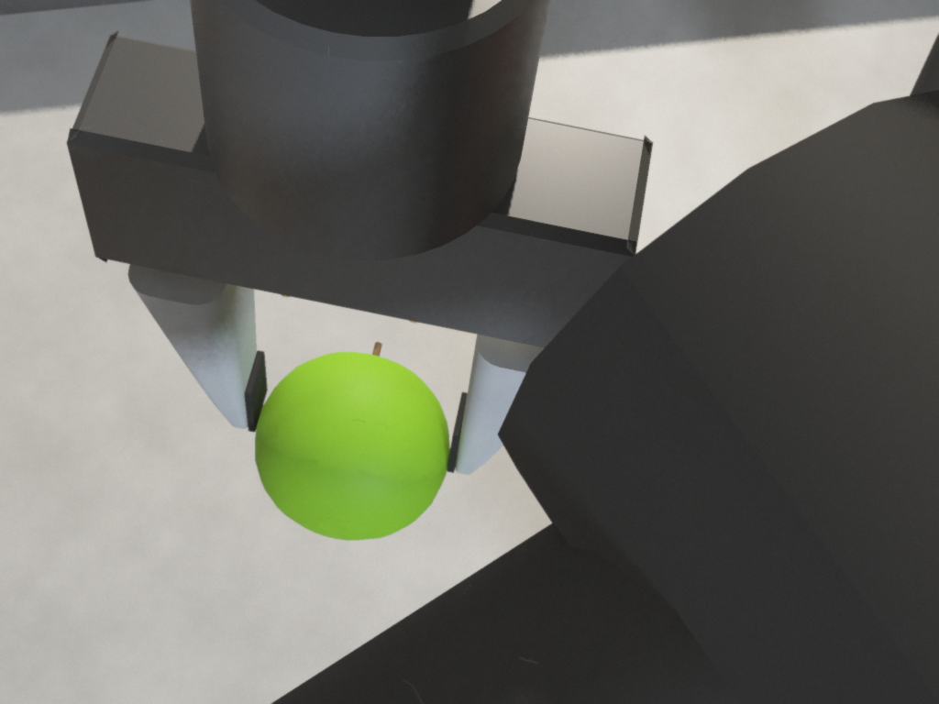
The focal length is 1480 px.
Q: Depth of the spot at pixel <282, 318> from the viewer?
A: 34.9in
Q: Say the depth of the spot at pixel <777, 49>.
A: 38.5in
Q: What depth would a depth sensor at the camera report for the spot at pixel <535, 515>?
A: 32.9in
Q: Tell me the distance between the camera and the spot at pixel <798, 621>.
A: 8.1in
